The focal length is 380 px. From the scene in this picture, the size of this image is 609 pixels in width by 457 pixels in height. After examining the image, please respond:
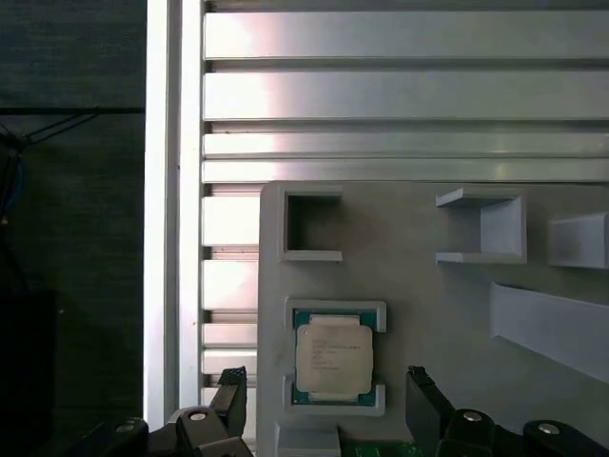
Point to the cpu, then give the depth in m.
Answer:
[332, 355], 0.212 m

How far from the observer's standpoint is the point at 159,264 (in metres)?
0.24

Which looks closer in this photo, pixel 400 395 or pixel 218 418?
pixel 218 418

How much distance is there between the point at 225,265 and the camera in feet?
0.78

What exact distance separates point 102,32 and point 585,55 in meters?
1.28

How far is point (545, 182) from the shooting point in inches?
9.31

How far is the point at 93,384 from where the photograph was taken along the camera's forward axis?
1070 millimetres

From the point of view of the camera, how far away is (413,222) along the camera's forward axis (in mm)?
230

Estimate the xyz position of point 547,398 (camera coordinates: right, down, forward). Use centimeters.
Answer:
(14.8, 10.1, 22.6)

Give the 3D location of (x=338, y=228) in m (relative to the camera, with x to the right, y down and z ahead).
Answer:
(0.022, -0.002, 0.231)

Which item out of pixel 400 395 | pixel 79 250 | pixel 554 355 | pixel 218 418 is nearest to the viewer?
pixel 218 418

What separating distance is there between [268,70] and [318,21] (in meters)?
0.04

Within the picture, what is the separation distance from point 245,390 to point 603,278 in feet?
0.74

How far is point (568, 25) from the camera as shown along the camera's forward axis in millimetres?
239

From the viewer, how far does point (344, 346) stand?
0.698 feet

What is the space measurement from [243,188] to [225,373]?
5.14 inches

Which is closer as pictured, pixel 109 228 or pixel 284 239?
pixel 284 239

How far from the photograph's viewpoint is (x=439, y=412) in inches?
4.39
